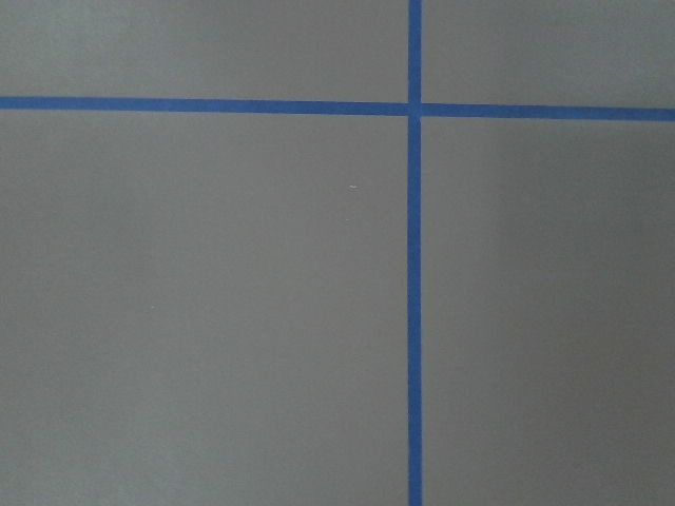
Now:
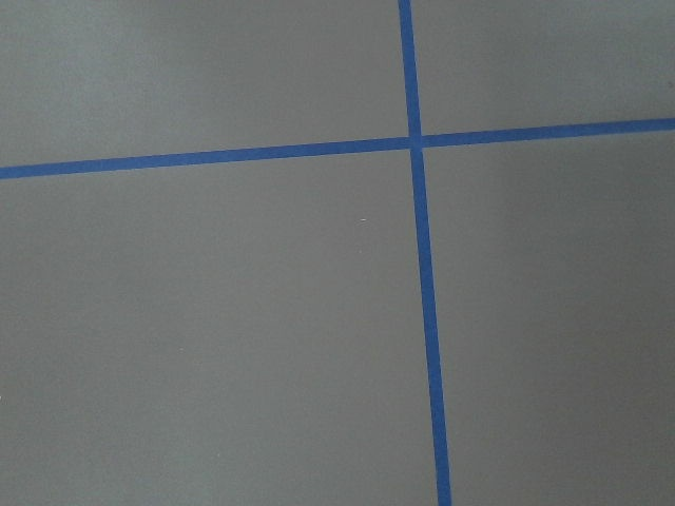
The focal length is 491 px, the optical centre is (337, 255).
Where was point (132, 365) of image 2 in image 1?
[97, 318]
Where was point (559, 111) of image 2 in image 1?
[566, 91]
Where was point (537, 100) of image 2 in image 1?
[544, 77]
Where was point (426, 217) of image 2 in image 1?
[418, 190]
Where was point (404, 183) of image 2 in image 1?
[398, 152]
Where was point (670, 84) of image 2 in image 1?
out of view
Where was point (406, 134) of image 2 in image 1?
[405, 100]
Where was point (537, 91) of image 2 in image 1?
[545, 67]
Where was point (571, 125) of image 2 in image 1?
[576, 107]
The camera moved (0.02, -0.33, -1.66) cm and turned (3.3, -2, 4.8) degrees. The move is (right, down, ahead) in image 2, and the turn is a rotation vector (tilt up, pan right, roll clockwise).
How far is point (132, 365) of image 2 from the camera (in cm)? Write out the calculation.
In image 1: (97, 318)
Lens distortion: small
Without the rotation = (97, 318) rotated by (-3.3, 2, -4.8) degrees = (123, 365)
Parallax in x = 123 - 132 = -9 px, too small to triangulate
Depth: about 38.3 cm
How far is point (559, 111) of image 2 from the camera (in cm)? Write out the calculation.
In image 1: (566, 91)
Lens distortion: small
Without the rotation = (566, 91) rotated by (-3.3, 2, -4.8) degrees = (569, 100)
Parallax in y = 100 - 111 = -11 px
Pixels from centre = 100 - 255 = -155 px
Depth = (focal length * move down - pixels from centre * move ahead) / parallax = (491 * (-0.33) - (-155) * (-1.66)) / (-11) = (-162.03 - 257.3) / (-11) = -419.33 / (-11) = 38.1 cm
